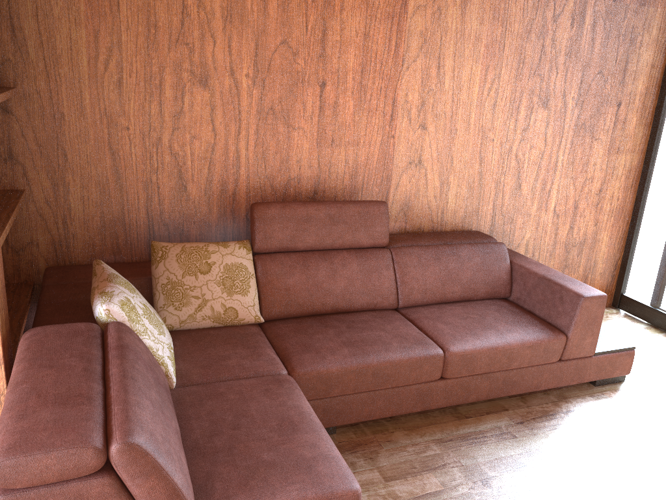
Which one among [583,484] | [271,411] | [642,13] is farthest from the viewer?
[642,13]

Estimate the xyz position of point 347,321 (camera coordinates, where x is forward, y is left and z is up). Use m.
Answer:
(2.39, -0.02, -0.28)

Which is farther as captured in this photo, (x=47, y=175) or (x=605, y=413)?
(x=605, y=413)

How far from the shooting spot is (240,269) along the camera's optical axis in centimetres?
231

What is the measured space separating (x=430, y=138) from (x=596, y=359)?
1279 mm

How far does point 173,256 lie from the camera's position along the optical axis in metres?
2.23

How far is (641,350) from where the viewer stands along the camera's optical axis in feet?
10.1

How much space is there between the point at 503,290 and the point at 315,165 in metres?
1.08

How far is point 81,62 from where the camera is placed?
217cm

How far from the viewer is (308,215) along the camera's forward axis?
2.46m

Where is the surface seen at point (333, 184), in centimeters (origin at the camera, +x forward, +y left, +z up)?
(271, 4, 32)

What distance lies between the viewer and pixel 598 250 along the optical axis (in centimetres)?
350

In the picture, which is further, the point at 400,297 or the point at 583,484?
the point at 400,297

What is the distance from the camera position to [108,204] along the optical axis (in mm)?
2356

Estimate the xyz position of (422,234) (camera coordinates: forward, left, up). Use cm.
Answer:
(287, -40, 9)

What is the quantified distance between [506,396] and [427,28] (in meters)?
1.68

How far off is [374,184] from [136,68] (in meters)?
1.17

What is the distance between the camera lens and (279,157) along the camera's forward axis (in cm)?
257

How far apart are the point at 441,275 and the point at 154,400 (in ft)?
5.15

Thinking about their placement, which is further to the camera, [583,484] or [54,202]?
[54,202]

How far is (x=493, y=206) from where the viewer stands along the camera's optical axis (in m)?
3.10

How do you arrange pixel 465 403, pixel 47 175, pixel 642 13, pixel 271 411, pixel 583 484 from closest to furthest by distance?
pixel 271 411 → pixel 583 484 → pixel 47 175 → pixel 465 403 → pixel 642 13

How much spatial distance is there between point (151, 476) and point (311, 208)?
56.8 inches
